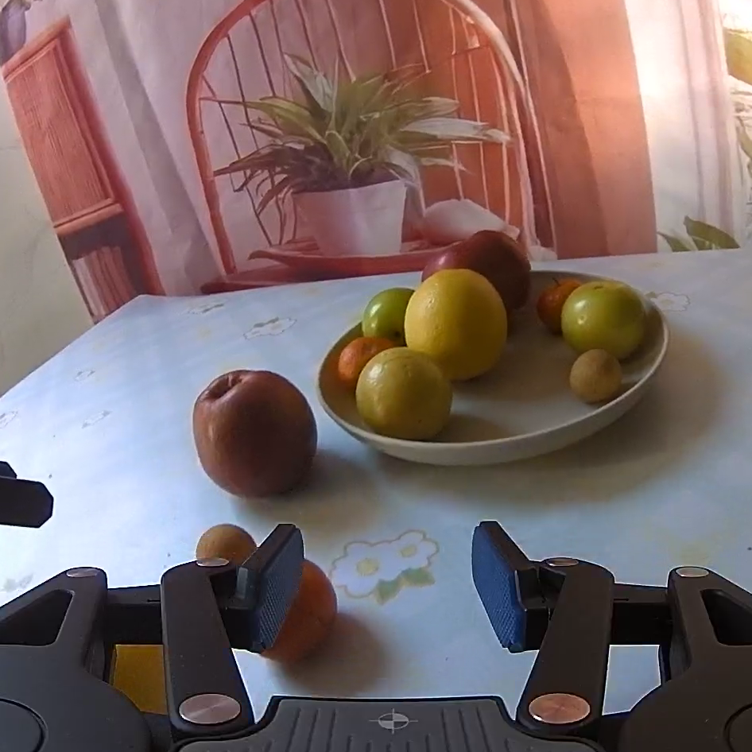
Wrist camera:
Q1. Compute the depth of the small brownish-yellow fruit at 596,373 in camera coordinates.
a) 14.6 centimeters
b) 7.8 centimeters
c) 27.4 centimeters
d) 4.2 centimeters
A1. c

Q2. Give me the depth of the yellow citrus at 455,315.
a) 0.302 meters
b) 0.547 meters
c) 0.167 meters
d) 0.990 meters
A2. a

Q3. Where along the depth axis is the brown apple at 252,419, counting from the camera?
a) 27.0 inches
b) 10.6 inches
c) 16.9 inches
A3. b

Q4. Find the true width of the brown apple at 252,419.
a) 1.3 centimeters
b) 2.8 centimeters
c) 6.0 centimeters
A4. c

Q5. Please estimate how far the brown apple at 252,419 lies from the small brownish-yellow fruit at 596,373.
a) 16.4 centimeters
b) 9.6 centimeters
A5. a

